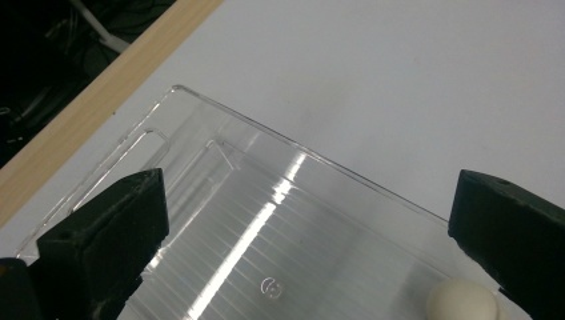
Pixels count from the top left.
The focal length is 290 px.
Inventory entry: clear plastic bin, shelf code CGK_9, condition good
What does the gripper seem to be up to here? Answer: It seems to be reaching toward a pale, rounded object at the lower right, perhaps to pick it up.
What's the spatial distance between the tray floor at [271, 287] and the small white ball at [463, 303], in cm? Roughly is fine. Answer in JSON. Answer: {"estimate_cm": 12}
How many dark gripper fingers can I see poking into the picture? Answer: Two
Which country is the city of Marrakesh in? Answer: Marrakesh is in Morocco.
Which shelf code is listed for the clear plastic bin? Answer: CGK_9
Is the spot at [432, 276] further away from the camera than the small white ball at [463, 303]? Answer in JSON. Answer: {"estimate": true}
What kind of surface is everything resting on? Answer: It looks like a smooth, light grey or white tabletop with a pale wood-coloured edge.
